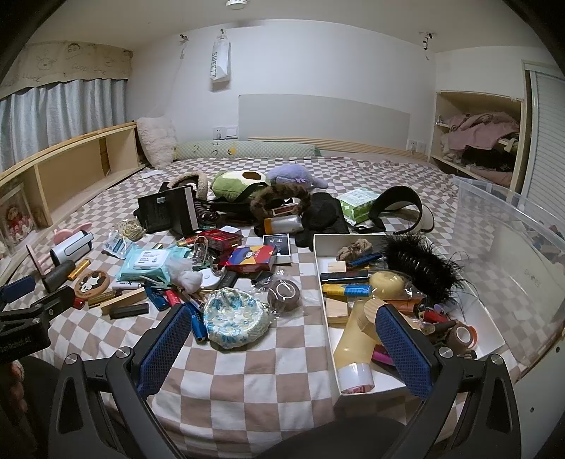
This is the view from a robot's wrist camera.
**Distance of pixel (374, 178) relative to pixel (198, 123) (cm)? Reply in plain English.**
The distance is about 112.1cm.

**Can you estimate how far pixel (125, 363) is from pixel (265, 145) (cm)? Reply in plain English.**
Somewhere around 131.0cm.

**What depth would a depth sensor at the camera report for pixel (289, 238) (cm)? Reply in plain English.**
I'd estimate 50.6cm.

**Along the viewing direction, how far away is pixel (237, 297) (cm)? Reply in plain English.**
31.3cm.

